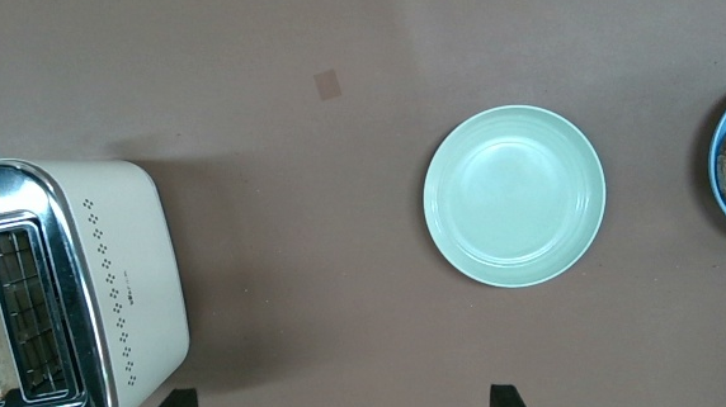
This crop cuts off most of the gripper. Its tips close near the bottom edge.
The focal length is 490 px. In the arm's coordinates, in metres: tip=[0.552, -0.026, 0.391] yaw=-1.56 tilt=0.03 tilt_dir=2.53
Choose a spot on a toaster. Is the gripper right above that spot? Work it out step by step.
Toaster: pixel (71, 254)
Going straight down, the gripper lands at: (375, 228)
Error right in the image: about -0.233 m
Error up in the image: about 0.011 m (measured parallel to the ground, though from here the point appears below the landing spot)
Image right, in the arm's axes = (cos(yaw), sin(yaw)) = (cos(-1.56), sin(-1.56)) = (0.011, -1.000)
Image up, in the arm's axes = (-sin(yaw), cos(yaw)) = (1.000, 0.011)
Move = error right * image right + error up * image up = -0.233 * (0.011, -1.000) + 0.011 * (1.000, 0.011) = (0.008, 0.233) m
Target = tip + move = (0.552, -0.026) + (0.008, 0.233) = (0.560, 0.207) m
Length of the move = sqrt(0.008^2 + 0.233^2) = 0.233 m
Lined up (within 0.02 m)? 0.233 >= 0.02, so no
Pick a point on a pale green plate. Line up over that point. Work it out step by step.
Pale green plate: pixel (514, 181)
Going straight down, the gripper lands at: (375, 228)
Error right in the image: about 0.157 m
Error up in the image: about 0.049 m
Image right, in the arm's axes = (cos(yaw), sin(yaw)) = (cos(-1.56), sin(-1.56)) = (0.011, -1.000)
Image up, in the arm's axes = (-sin(yaw), cos(yaw)) = (1.000, 0.011)
Move = error right * image right + error up * image up = 0.157 * (0.011, -1.000) + 0.049 * (1.000, 0.011) = (0.051, -0.156) m
Target = tip + move = (0.552, -0.026) + (0.051, -0.156) = (0.603, -0.182) m
Length of the move = sqrt(0.051^2 + (-0.156)^2) = 0.164 m
Lined up to begin with (within 0.02 m)? 0.164 >= 0.02, so no
